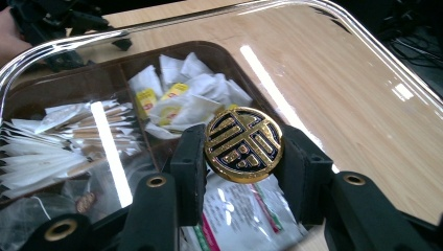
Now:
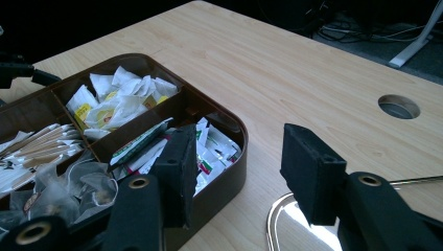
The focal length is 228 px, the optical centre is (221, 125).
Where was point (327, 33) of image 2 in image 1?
[398, 48]
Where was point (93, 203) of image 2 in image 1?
hidden
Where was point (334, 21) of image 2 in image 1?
[412, 36]
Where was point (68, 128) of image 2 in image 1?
[127, 111]
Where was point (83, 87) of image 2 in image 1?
[150, 68]
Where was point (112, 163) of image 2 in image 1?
hidden
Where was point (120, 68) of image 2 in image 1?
[192, 54]
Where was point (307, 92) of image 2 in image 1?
[390, 143]
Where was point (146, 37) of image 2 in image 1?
[220, 15]
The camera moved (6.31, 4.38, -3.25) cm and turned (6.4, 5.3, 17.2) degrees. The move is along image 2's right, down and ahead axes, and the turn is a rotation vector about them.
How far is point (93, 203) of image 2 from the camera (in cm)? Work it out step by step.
In image 1: hidden, so can't triangulate
Estimated depth ≈ 18.6 cm
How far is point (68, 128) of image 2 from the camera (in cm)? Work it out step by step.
In image 1: (127, 111)
Lens distortion: small
With the camera's turn undone = (127, 111) rotated by (-6.4, -5.3, -17.2) degrees = (105, 169)
Parallax in y = 169 − 128 = 41 px
Pixels from centre = 169 − 125 = 44 px
Depth = (focal length × move down − pixels from centre × move ahead) ÷ parallax = (228 × 4.38 − 44 × (-3.25)) ÷ 41 = (998.64 − (-143)) ÷ 41 = 1141.64 ÷ 41 = 27.8 cm
